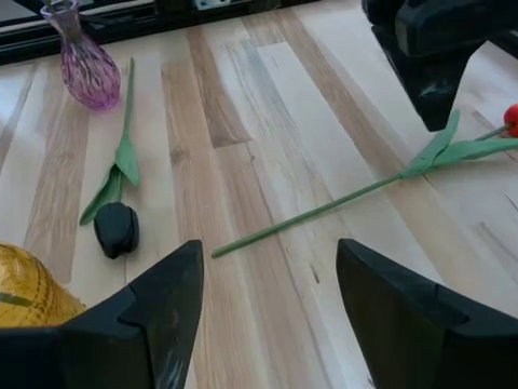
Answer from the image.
Q: distance gripper fingertips→the yellow-orange flower near (352, 195) in inches?
A: 7.9 inches
Q: Compute the distance between the fingertips and the black flower near (113, 226). Answer in inches.
A: 7.4 inches
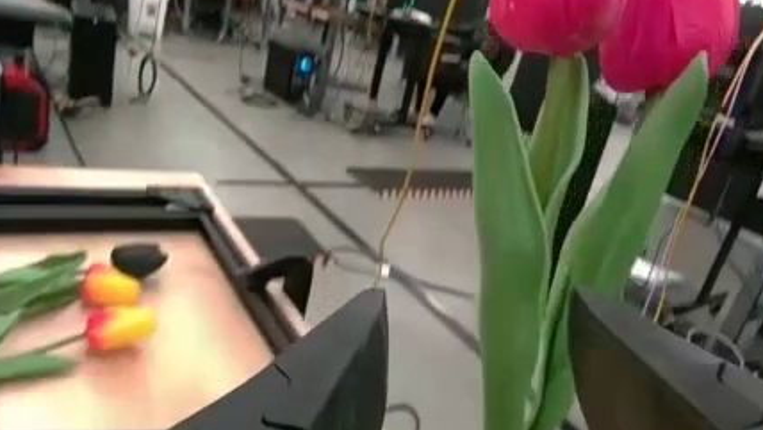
Q: distance gripper fingertips→the tulip stems near (533, 286) in inches?
A: 1.5 inches
